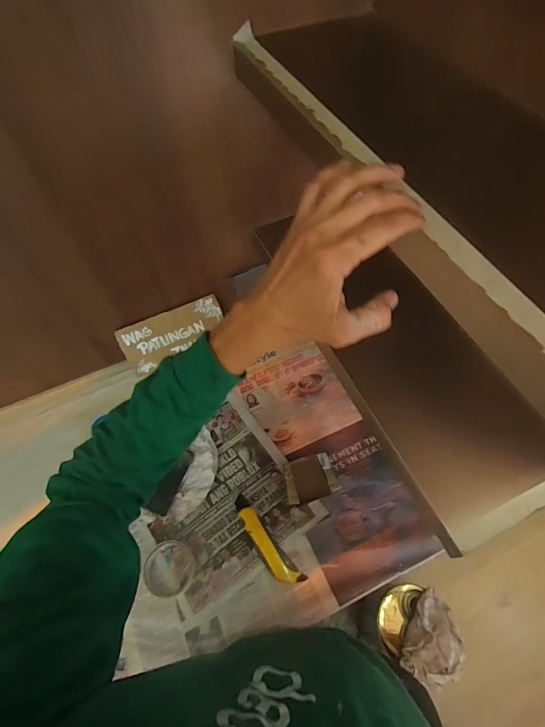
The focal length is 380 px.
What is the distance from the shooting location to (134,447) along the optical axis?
1.054 ft

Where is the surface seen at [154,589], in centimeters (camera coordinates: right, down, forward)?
(-19.2, 36.8, 62.3)

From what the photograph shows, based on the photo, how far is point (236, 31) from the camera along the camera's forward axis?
465 millimetres

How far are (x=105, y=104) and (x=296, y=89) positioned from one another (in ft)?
0.891

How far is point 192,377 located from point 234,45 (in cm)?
43.3

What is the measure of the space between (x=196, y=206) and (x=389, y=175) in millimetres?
493

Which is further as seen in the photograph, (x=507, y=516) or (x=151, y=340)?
(x=151, y=340)

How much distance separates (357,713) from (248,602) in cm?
30.0

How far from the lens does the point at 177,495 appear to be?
26.43 inches

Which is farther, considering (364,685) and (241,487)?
(241,487)

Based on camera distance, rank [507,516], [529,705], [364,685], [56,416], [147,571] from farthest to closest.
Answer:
[529,705] → [56,416] → [147,571] → [507,516] → [364,685]

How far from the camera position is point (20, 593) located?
240 millimetres

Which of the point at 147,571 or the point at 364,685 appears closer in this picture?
the point at 364,685

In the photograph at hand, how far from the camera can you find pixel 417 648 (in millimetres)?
776

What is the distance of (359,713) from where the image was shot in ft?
1.141

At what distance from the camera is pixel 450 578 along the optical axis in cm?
130.7

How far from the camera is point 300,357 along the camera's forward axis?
2.756 ft

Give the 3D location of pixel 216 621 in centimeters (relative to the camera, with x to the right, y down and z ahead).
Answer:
(-8.9, 40.8, 60.5)

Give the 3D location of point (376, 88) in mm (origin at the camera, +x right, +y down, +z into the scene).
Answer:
(146, -384, 535)

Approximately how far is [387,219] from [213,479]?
0.565 meters

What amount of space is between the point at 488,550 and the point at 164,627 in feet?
3.975

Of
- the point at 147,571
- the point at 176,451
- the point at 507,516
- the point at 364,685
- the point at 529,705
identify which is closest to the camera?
the point at 176,451

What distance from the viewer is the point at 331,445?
0.742 metres
